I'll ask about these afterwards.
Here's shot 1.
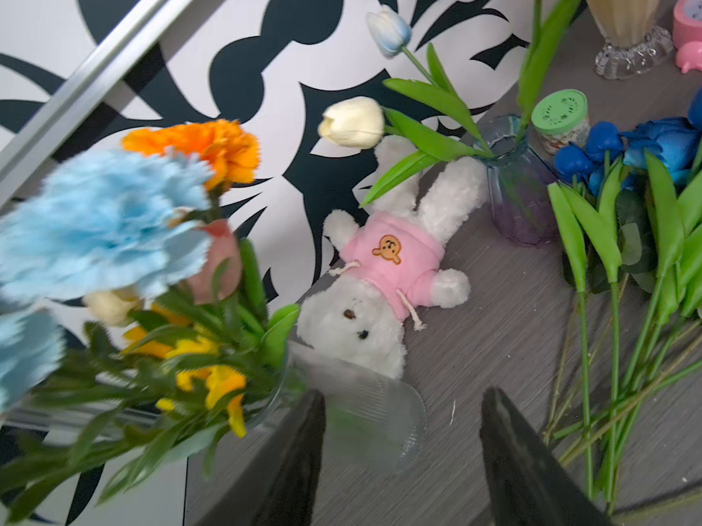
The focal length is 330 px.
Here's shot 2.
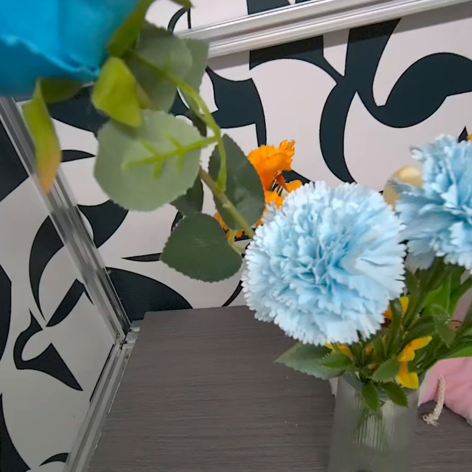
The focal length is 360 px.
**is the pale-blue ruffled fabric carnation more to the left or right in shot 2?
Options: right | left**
right

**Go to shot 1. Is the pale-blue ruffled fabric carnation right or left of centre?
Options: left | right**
left

